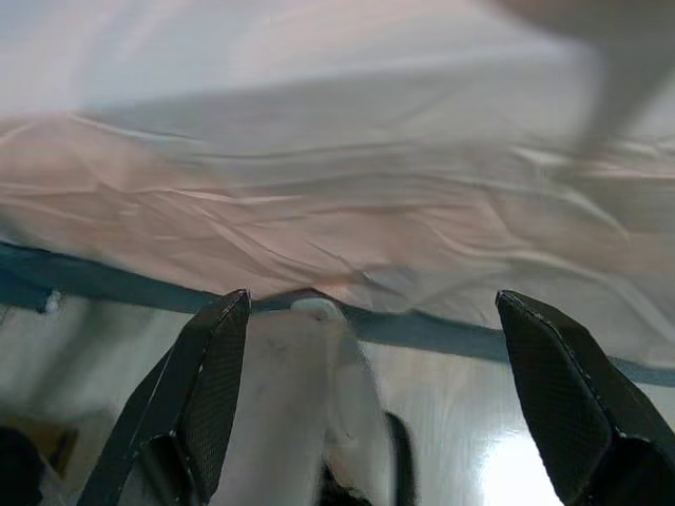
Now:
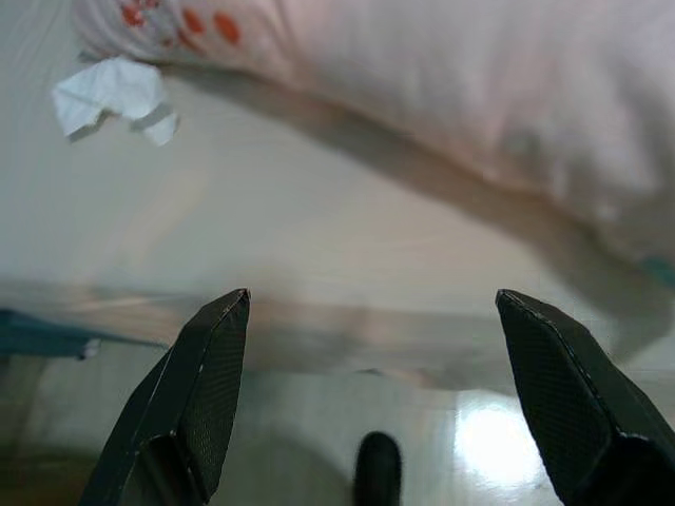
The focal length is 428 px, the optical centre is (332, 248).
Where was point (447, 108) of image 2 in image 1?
out of view
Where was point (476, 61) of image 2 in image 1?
out of view
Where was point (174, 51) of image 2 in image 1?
out of view
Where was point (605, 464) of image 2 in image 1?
on the gripper
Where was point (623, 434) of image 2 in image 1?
on the gripper
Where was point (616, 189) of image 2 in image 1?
out of view
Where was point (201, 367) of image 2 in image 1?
on the gripper
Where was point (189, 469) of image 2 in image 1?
on the gripper
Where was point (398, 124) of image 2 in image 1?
out of view
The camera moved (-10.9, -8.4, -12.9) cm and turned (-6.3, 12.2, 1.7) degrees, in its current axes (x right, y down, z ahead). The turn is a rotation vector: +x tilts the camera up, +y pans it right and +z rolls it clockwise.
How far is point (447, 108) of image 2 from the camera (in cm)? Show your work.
Same point in image 1: out of view, so can't triangulate
Estimated depth ≈ 20.7 cm
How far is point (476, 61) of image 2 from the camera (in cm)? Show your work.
Same point in image 1: out of view, so can't triangulate
Estimated depth ≈ 19.0 cm
